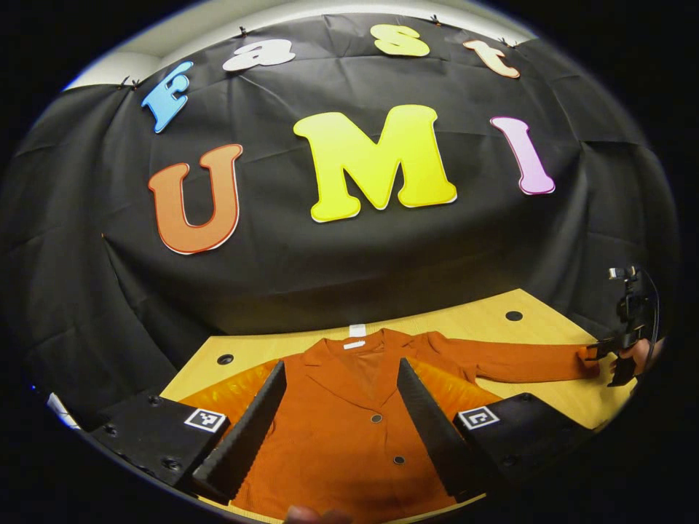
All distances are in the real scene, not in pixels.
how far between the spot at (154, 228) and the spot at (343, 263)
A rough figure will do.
approximately 57 centimetres

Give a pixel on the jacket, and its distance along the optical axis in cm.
(346, 437), 26 centimetres

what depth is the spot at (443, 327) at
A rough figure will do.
approximately 56 centimetres

